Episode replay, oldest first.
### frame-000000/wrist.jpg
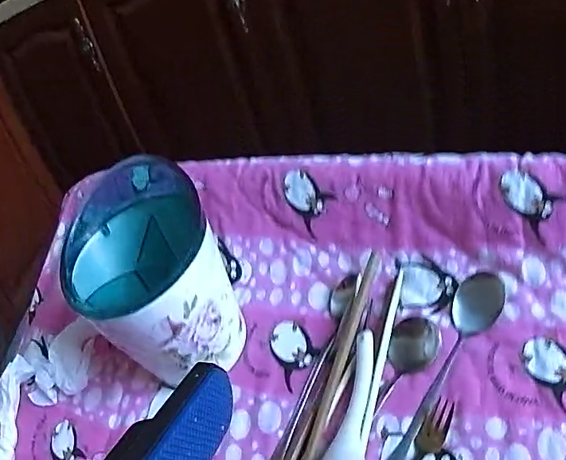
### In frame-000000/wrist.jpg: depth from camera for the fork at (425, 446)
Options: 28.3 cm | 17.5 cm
28.3 cm

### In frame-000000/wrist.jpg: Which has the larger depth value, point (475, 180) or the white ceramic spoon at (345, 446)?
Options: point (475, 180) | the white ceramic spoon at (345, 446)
point (475, 180)

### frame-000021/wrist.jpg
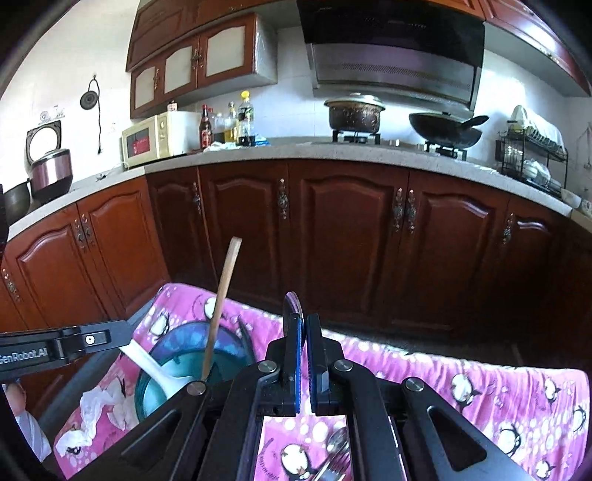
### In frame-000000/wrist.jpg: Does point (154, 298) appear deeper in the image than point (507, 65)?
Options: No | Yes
No

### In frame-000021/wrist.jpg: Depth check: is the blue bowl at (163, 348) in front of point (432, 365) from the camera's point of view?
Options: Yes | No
Yes

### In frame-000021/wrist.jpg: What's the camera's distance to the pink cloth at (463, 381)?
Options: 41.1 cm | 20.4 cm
20.4 cm

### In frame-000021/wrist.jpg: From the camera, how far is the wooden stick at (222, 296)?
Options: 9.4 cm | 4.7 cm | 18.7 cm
18.7 cm

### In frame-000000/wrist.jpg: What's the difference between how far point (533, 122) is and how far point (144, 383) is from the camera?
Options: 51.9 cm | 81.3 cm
51.9 cm

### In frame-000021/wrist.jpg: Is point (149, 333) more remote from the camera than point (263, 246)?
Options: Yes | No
No

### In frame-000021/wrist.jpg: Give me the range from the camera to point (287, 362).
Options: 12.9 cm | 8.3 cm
8.3 cm

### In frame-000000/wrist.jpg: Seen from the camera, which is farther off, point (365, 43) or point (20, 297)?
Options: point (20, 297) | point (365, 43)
point (20, 297)

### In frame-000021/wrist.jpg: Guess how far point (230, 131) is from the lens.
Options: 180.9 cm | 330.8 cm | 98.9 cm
98.9 cm

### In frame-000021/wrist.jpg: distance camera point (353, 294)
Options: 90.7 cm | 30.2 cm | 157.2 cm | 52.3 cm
90.7 cm

